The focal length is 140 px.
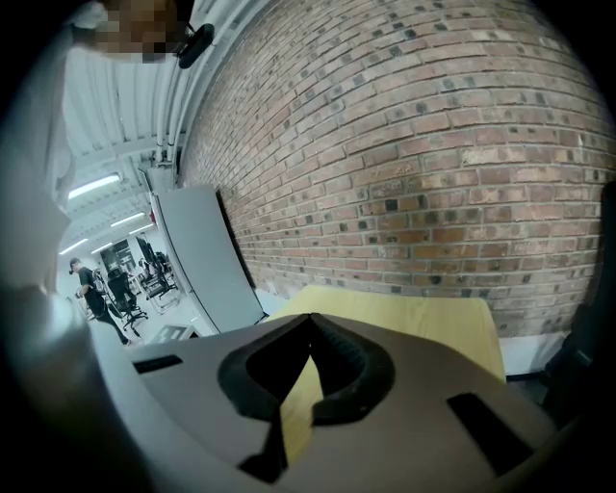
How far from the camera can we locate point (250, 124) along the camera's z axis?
0.699 m

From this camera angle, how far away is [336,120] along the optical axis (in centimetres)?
44.8

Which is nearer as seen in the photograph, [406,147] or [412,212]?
[406,147]

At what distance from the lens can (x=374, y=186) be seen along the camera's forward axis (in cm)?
47.1

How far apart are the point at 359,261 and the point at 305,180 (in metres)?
0.439

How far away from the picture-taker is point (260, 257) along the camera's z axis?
1.167 m

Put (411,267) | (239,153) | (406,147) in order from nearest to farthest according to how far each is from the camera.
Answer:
(406,147), (411,267), (239,153)

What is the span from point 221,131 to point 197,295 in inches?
53.98

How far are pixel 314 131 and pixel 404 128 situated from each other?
1.135 ft

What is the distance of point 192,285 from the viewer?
991mm

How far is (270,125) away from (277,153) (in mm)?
163

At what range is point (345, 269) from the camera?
2.253 ft

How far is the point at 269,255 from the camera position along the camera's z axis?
3.500ft

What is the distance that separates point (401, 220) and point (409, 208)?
51 millimetres

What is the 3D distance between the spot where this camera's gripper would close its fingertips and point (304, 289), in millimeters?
487

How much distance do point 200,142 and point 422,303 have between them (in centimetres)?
219.4

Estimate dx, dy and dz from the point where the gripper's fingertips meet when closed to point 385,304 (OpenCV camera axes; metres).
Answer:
(0.223, 0.126, 0.256)

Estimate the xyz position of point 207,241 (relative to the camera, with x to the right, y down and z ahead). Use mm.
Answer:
(-892, -2, 1123)

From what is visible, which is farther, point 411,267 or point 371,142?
point 411,267

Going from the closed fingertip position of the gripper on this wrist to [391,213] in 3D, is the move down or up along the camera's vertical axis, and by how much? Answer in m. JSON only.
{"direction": "up", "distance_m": 0.153}

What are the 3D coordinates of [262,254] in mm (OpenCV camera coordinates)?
(-376, 107, 1131)

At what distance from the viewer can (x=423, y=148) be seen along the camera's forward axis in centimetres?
33.0

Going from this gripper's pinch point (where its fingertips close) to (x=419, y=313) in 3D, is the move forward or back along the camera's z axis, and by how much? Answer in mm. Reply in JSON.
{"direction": "forward", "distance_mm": 181}

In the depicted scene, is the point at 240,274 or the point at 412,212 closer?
the point at 412,212

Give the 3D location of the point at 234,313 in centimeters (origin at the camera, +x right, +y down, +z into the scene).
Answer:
(-74.4, 71.8, 126.6)

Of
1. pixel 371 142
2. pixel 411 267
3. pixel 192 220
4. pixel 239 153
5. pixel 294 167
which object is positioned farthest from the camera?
pixel 192 220

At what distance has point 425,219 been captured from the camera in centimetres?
40.2
